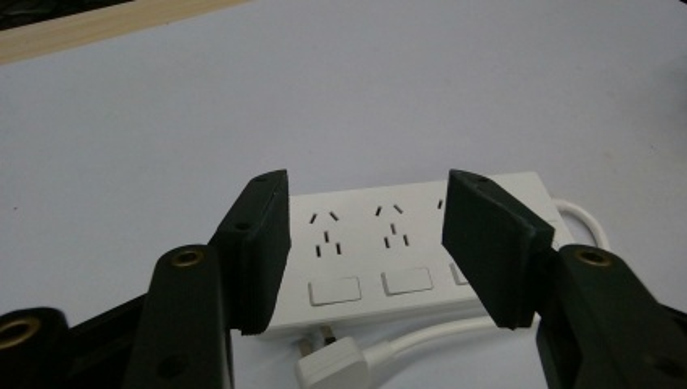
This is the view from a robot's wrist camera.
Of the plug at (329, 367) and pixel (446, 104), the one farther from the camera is pixel (446, 104).
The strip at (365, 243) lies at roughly 8.9in from the camera.
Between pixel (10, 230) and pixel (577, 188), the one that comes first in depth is pixel (10, 230).
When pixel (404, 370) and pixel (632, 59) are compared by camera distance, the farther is pixel (632, 59).
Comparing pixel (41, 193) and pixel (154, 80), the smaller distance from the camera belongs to pixel (41, 193).
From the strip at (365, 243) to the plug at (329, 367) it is 3.0in.
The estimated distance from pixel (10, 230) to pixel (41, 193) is 1.3in.
